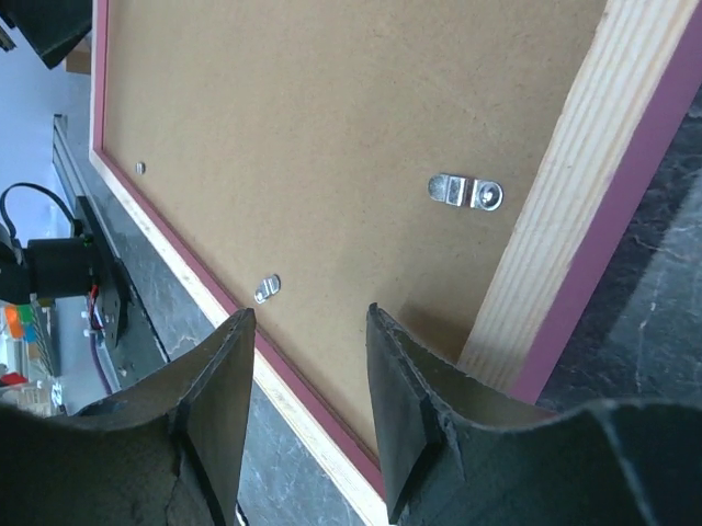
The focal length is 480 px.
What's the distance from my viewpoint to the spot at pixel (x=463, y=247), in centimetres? 13.8 cm
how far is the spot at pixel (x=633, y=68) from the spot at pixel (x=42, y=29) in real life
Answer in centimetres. 44.5 cm
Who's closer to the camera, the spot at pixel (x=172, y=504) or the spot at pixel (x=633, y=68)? the spot at pixel (x=172, y=504)
